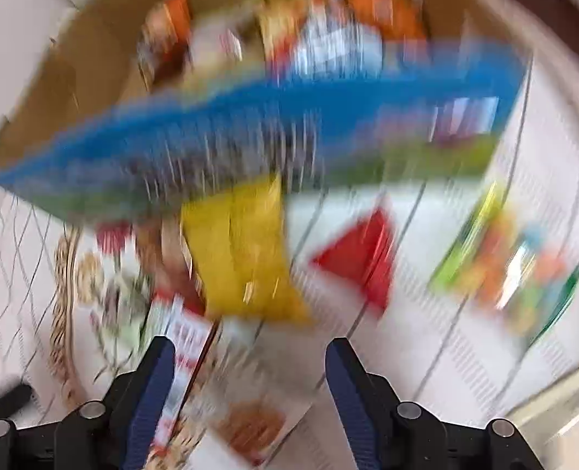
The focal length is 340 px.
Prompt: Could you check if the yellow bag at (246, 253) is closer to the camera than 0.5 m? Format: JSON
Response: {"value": true}

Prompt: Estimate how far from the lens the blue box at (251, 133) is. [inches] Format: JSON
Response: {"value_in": 6.0}

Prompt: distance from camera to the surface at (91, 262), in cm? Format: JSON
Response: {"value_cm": 27.8}

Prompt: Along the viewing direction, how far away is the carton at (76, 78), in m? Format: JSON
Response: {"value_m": 0.267}

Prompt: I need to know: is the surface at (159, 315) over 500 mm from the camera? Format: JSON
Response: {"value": false}

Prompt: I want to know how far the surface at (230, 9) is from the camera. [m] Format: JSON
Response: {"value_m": 0.289}

